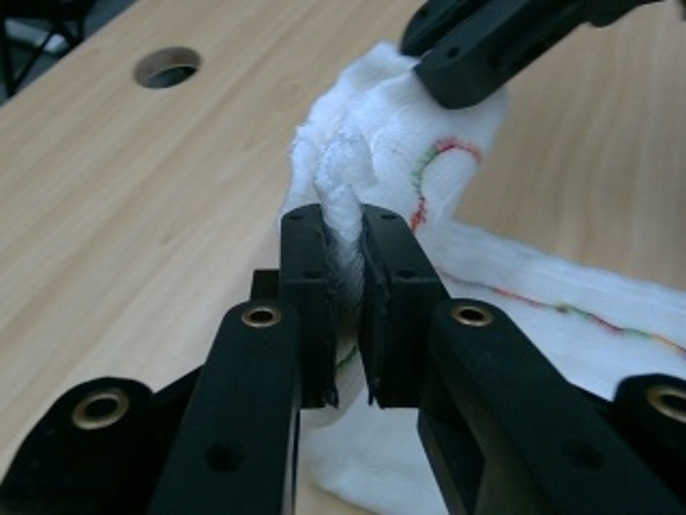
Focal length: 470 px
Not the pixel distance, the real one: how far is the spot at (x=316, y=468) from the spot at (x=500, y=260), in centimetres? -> 12.6 cm
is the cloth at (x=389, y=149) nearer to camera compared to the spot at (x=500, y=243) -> yes
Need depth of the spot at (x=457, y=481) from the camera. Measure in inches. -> 2.8 in
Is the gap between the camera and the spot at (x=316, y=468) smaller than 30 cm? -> yes
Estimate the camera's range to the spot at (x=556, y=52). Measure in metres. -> 0.314 m
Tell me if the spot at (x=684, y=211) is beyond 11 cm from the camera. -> yes
